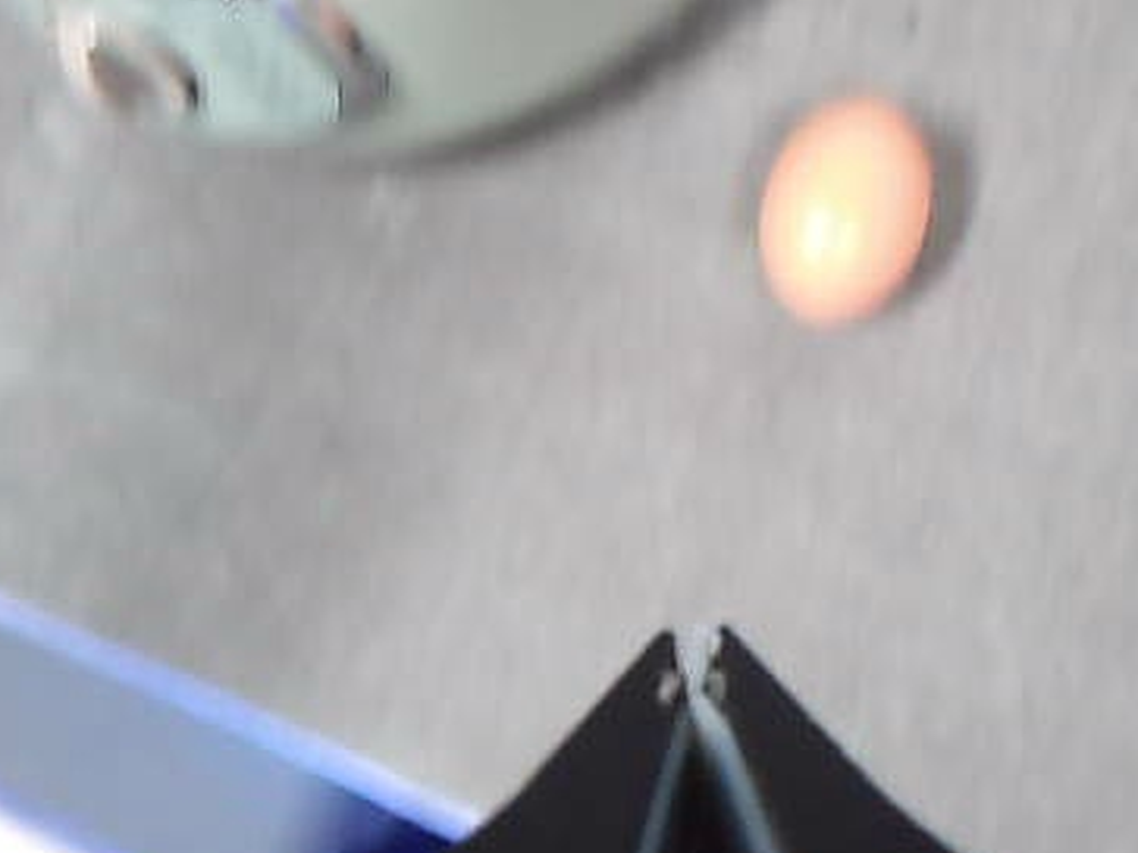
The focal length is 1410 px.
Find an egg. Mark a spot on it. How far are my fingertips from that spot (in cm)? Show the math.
Where the fingertips would meet: pixel (694, 666), depth ~ 13.4 cm
Egg: pixel (844, 211), depth ~ 34.9 cm
Ahead = object depth - fingertip depth = 34.9 - 13.4 = 21.5 cm
Right of the fingertips ~ 3.7 cm
Down from the fingertips ~ -7.1 cm
Distance = sqrt(ahead**2 + right**2 + down**2) = sqrt(21.5**2 + 3.7**2 + (-7.1)**2) = 22.9 cm
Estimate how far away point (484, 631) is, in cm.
37.7
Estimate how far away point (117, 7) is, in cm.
33.1
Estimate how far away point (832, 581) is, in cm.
35.7
